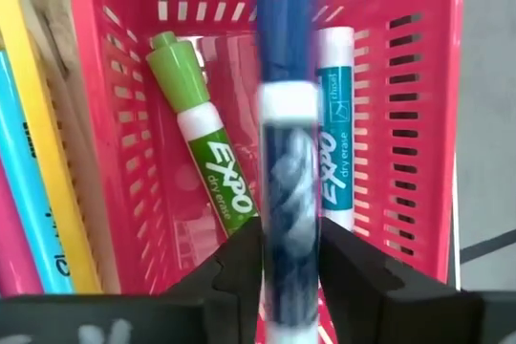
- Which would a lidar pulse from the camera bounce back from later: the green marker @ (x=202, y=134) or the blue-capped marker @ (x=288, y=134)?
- the green marker
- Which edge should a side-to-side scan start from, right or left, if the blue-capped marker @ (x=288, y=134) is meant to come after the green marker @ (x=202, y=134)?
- left
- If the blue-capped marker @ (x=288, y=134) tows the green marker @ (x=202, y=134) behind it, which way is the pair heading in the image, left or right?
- right
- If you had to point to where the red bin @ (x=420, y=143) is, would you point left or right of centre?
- right
